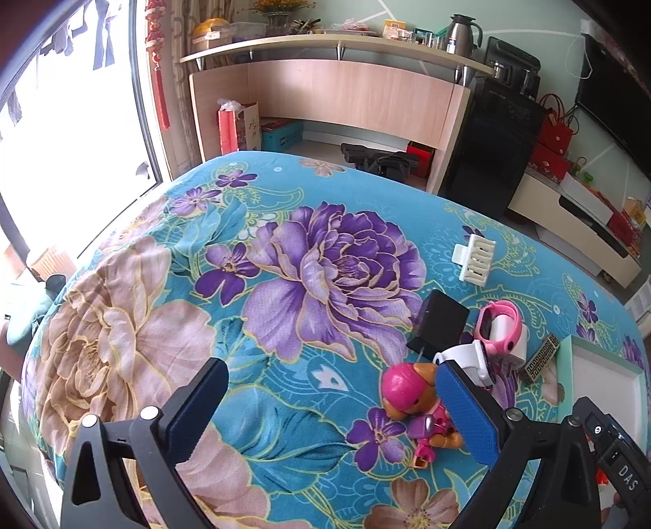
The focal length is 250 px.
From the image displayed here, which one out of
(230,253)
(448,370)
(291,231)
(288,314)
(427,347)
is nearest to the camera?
(448,370)

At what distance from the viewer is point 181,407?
67 mm

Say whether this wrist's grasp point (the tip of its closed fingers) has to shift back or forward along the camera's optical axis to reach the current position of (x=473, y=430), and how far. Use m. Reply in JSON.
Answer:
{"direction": "back", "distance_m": 0.063}

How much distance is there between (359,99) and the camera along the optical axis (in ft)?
3.432

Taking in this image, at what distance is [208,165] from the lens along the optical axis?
15.13 inches

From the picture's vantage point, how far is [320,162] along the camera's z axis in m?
0.392

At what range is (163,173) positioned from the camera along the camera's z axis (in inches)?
44.48

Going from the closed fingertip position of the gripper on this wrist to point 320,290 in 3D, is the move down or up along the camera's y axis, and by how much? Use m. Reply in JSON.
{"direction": "up", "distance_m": 0.032}

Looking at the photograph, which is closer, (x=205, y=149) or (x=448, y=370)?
(x=448, y=370)

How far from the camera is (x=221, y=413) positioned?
15.6 cm

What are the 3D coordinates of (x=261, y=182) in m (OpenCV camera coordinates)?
(-0.105, -0.160, 0.346)

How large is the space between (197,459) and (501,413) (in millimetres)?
189

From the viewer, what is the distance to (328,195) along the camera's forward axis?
1.087 ft

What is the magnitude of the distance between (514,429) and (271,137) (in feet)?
5.058

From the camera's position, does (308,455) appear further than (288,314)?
No

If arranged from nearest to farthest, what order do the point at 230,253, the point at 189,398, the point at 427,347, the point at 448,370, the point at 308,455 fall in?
the point at 189,398 < the point at 448,370 < the point at 308,455 < the point at 427,347 < the point at 230,253

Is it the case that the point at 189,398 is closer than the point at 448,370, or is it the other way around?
the point at 189,398

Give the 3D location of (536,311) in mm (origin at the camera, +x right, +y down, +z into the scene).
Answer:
(261, 31, 236)

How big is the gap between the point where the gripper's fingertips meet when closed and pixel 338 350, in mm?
71

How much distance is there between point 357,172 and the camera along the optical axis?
385 millimetres

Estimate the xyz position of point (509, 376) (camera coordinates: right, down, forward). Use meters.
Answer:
(0.180, 0.090, 0.193)

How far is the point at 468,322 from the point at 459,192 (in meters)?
1.113

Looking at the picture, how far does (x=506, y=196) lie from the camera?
96.6cm

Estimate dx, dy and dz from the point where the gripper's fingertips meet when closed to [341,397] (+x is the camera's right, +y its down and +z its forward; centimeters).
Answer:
(0.9, 4.8, 4.3)

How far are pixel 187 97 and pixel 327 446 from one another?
1502 mm

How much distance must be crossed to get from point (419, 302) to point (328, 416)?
0.137 metres

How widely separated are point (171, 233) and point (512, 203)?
140.8 cm
